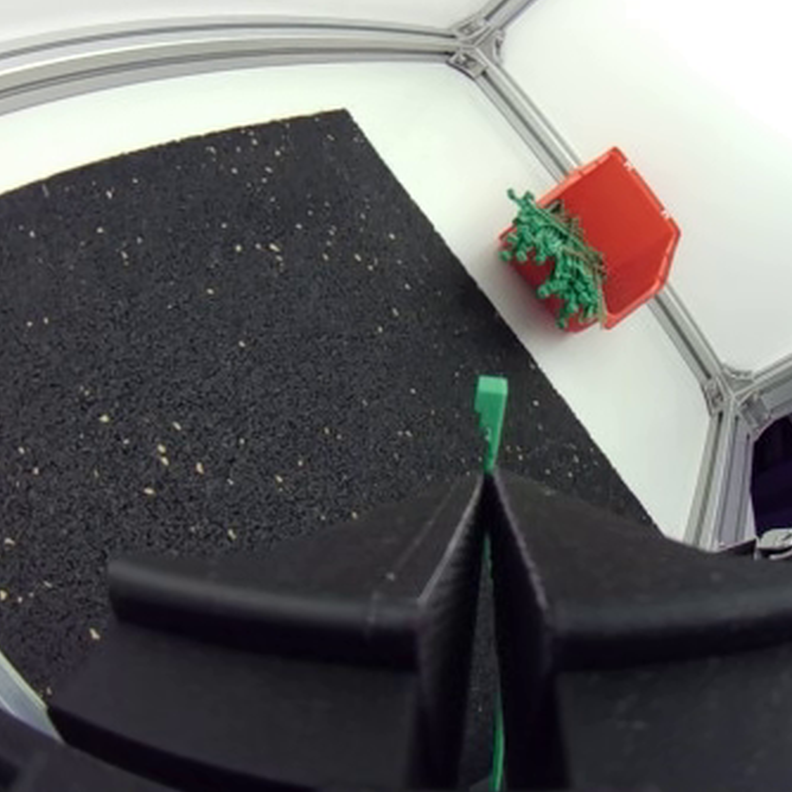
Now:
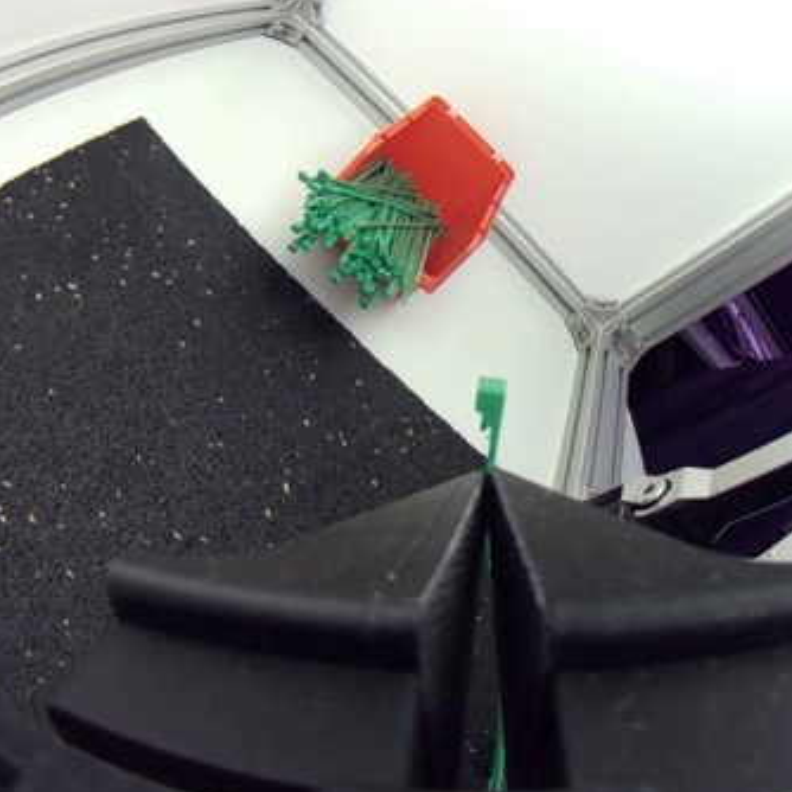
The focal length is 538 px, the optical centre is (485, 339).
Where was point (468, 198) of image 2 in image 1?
[636, 249]
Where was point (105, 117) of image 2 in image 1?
[307, 100]
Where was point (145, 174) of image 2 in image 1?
[349, 162]
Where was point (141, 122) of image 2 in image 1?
[344, 113]
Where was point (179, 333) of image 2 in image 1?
[377, 318]
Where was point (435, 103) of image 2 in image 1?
[614, 153]
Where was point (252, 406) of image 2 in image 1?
[441, 404]
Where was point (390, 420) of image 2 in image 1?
[560, 444]
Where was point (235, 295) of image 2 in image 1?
[431, 295]
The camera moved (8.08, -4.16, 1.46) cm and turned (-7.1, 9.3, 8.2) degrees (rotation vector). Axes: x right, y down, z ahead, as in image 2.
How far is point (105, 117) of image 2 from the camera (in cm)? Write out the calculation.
Same point in image 1: (307, 100)
Lens distortion: too large to triangulate
Estimated depth ≈ 38.3 cm
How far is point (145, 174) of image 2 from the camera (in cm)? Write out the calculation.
Same point in image 1: (349, 162)
Lens distortion: too large to triangulate
Estimated depth ≈ 38.4 cm
